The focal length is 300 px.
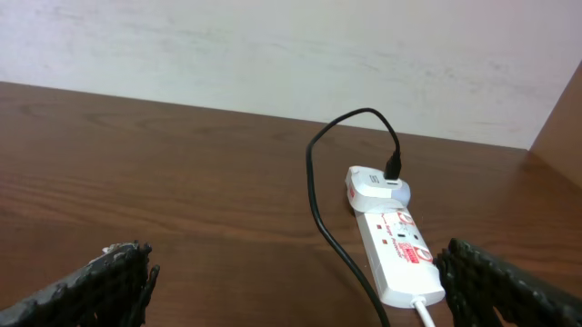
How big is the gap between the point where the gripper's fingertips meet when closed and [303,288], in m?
0.197

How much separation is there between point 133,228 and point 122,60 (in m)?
0.398

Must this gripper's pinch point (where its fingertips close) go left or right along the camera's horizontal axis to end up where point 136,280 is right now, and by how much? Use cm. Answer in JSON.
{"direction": "left", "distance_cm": 4.6}

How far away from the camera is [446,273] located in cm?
8.6

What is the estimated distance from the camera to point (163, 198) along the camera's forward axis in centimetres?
35.7

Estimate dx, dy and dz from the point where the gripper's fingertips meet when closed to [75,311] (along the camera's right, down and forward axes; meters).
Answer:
(-0.048, -0.001, -0.029)

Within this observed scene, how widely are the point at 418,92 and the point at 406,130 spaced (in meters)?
0.083

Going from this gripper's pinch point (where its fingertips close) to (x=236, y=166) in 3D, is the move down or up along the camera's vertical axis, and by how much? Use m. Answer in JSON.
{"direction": "up", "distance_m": 0.028}

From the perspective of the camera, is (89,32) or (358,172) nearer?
(358,172)

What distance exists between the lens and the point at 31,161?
1.276 ft

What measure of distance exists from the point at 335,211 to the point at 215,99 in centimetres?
36.0

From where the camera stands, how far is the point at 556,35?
1.704 ft

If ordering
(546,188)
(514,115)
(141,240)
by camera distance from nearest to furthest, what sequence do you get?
(141,240), (546,188), (514,115)

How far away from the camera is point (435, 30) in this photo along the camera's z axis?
0.522m

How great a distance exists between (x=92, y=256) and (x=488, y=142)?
72.5 centimetres

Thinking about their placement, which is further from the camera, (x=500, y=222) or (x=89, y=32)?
(x=89, y=32)

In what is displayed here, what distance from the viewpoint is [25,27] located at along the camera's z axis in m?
0.539

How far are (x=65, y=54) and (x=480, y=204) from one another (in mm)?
771

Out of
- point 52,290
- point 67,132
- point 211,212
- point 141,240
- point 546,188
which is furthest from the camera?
point 546,188

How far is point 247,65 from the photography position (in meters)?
0.563

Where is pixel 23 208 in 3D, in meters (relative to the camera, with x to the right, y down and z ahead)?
(-0.288, 0.051, 0.318)

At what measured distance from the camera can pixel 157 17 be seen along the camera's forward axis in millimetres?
524

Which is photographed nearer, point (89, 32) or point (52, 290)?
point (52, 290)

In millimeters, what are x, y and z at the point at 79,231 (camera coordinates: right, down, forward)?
(-214, 71, 299)

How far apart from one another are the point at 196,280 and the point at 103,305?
8.19 inches

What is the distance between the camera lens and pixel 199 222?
0.330 meters

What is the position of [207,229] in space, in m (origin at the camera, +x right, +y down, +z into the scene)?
(-0.088, 0.074, 0.322)
